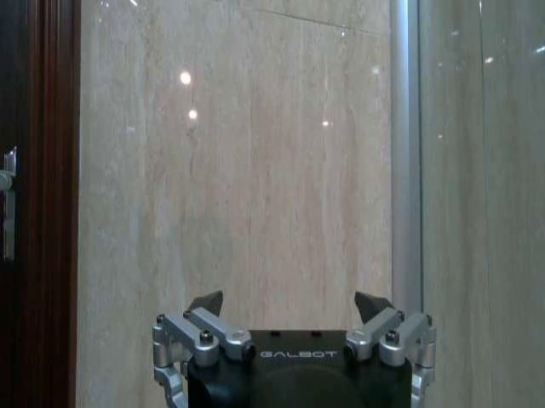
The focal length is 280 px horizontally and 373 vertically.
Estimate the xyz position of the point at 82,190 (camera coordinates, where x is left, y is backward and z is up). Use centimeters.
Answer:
(27.7, -39.2, 1.9)

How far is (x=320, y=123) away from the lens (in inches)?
18.98

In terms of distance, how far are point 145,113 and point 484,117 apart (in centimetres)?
62.6

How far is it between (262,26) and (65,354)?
0.466m

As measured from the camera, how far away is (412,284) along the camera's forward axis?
1.559 feet

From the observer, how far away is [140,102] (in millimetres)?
413

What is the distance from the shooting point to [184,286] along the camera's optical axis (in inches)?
16.58

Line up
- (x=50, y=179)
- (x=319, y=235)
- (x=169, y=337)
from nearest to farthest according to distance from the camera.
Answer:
(x=169, y=337) → (x=50, y=179) → (x=319, y=235)

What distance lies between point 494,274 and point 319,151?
1.264ft

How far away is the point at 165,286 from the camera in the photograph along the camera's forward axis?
0.415 m

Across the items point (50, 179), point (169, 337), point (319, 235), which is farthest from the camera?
point (319, 235)

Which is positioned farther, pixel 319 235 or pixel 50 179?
pixel 319 235

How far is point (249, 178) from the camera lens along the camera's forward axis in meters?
0.449

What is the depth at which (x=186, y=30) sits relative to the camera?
1.415 ft

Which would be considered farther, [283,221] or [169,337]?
[283,221]

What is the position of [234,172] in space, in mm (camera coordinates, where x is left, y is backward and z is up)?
(66, -444, 44)

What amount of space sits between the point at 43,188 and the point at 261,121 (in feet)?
1.030

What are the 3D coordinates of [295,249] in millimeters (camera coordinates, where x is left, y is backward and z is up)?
(-34, -465, -51)

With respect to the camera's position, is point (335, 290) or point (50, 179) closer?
point (50, 179)

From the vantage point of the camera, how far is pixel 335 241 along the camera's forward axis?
19.02 inches

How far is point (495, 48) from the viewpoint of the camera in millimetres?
550

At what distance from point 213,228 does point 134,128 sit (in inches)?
6.37

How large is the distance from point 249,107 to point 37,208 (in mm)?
314
